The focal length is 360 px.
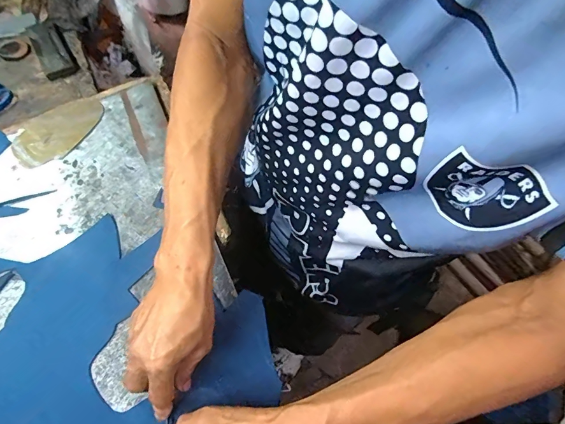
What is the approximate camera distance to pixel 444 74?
20.6 centimetres

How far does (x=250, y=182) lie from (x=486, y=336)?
37.4 cm

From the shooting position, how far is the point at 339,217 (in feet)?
1.143

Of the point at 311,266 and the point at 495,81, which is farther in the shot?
the point at 311,266

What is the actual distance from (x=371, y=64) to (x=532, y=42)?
0.255 feet

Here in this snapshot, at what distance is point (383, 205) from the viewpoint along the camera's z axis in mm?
306

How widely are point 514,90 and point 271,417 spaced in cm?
28.8

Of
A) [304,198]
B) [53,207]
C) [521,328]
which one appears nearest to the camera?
[521,328]

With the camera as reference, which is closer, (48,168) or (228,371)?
(228,371)

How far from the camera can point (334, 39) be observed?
0.215m

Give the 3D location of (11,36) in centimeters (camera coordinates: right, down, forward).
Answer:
(-53.7, -34.8, 67.3)

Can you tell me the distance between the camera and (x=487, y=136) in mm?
203

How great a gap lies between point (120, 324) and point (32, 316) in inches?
4.38

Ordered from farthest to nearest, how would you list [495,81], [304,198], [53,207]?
[53,207] > [304,198] > [495,81]

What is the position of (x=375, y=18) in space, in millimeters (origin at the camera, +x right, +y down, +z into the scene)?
(48, -102, 198)

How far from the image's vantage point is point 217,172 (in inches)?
13.39

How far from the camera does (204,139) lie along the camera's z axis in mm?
331

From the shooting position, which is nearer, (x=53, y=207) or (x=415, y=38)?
(x=415, y=38)

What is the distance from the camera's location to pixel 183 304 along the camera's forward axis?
314 mm

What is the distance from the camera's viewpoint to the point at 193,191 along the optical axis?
0.329 metres

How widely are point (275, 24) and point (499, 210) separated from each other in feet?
0.647

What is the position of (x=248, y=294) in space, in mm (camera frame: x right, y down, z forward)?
(-43, 100, 437)

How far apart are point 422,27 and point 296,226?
0.842ft
